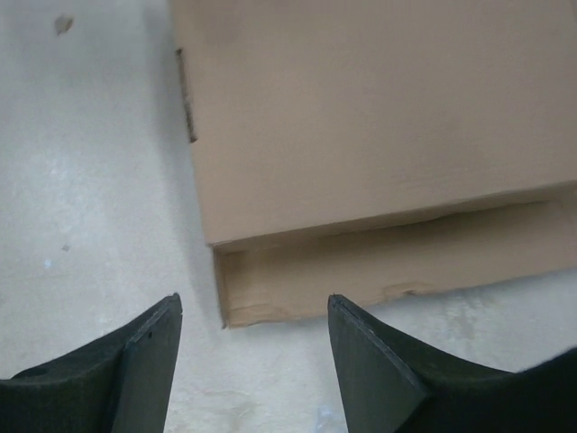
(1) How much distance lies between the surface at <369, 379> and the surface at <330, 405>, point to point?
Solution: 20.4 cm
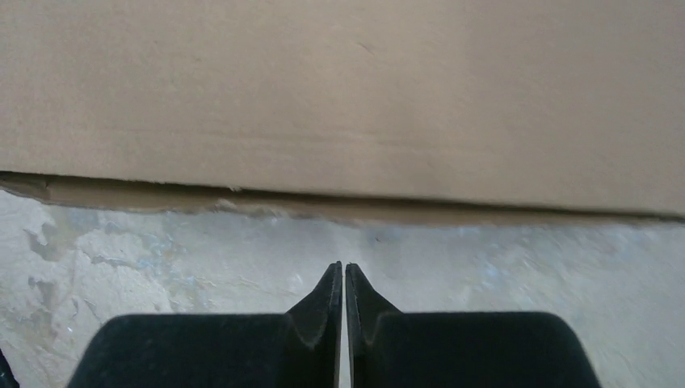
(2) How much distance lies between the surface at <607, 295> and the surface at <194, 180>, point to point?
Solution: 19.7 cm
